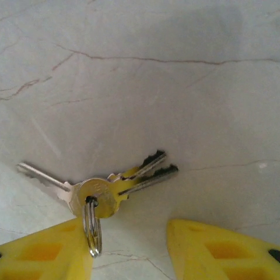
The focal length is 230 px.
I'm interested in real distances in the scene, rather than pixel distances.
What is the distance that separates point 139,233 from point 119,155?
36 millimetres

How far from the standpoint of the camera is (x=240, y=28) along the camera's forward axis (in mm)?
64

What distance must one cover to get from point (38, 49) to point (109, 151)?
0.139 feet

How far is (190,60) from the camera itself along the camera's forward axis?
6.9 cm

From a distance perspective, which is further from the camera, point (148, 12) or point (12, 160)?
point (12, 160)

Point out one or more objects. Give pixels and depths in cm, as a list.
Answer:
- stone-look counter (178, 87): 7.2 cm
- thin metal keys (97, 195): 8.5 cm

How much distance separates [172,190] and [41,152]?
5.3 centimetres

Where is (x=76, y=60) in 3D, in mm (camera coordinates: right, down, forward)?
(-21, -26, 74)

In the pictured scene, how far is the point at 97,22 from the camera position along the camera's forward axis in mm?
69

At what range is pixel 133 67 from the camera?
7.2cm

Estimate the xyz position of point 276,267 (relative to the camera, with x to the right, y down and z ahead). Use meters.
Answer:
(0.033, 0.031, 0.057)

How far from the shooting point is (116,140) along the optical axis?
0.268 ft

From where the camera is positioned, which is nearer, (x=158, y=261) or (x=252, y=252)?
(x=252, y=252)

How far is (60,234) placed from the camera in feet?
0.240

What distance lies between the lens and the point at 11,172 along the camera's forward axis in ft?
0.311

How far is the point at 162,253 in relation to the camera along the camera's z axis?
0.316 ft

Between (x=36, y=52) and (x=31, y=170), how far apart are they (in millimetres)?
47
